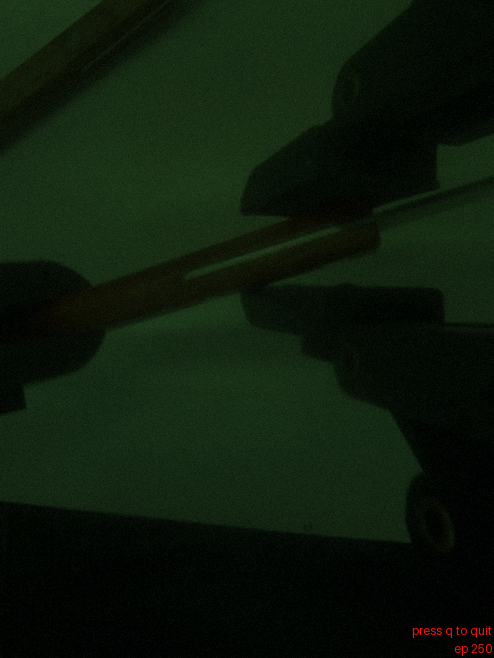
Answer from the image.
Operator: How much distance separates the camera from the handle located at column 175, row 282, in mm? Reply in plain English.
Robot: Estimated at 93 millimeters.
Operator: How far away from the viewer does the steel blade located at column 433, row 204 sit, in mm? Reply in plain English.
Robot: It's about 126 millimeters away.
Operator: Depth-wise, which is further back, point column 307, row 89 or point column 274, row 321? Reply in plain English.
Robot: Point column 307, row 89 is further.
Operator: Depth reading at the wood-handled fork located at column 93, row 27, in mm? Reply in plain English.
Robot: About 141 millimeters.
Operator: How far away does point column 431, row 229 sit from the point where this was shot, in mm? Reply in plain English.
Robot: About 126 millimeters.
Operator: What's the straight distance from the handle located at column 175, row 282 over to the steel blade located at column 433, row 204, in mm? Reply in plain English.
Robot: About 80 millimeters, straight-line.
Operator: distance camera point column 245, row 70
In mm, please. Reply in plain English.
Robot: Estimated at 140 millimeters.
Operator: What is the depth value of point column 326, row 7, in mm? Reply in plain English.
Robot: Depth: 132 millimeters.
